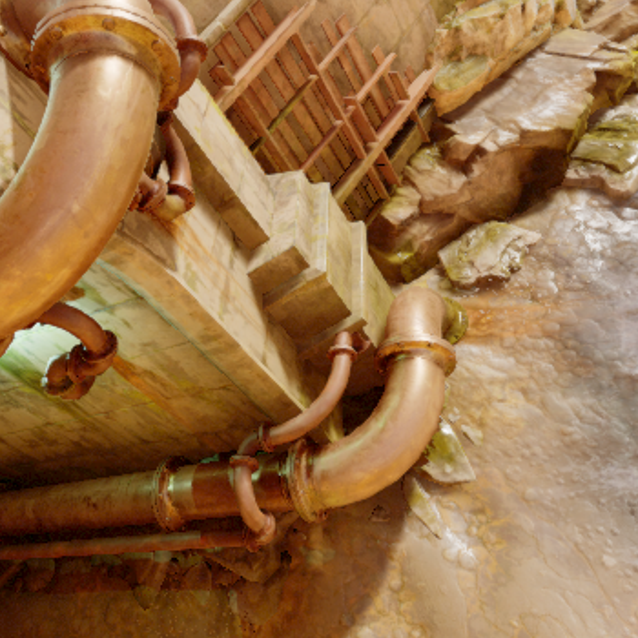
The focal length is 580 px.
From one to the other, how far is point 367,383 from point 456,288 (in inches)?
67.1

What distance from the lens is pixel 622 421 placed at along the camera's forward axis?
5.94 meters

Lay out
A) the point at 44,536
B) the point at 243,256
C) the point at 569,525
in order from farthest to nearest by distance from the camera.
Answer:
the point at 44,536 > the point at 569,525 > the point at 243,256

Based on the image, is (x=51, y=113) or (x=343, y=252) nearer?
(x=51, y=113)

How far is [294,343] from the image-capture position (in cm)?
558

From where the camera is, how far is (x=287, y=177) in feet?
18.4

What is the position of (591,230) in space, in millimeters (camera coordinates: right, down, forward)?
(3046, -1061, 7144)

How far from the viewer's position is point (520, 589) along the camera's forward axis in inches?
210

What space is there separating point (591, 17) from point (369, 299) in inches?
237

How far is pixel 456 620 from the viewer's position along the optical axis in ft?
17.5

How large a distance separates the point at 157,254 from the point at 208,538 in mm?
2979

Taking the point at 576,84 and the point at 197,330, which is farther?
the point at 576,84

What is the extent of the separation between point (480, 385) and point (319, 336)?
189 cm

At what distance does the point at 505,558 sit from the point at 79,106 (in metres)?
5.00

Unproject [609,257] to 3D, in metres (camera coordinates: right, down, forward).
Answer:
(3.11, -0.72, 6.90)

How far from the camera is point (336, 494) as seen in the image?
516 cm

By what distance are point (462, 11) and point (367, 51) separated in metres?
1.87

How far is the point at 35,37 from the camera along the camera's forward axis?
247 centimetres

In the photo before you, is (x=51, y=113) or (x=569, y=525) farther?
(x=569, y=525)

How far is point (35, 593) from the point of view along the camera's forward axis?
7081 millimetres

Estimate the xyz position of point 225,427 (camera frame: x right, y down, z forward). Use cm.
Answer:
(-96, 104, 579)

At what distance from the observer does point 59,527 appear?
253 inches

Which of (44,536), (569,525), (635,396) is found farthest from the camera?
(44,536)
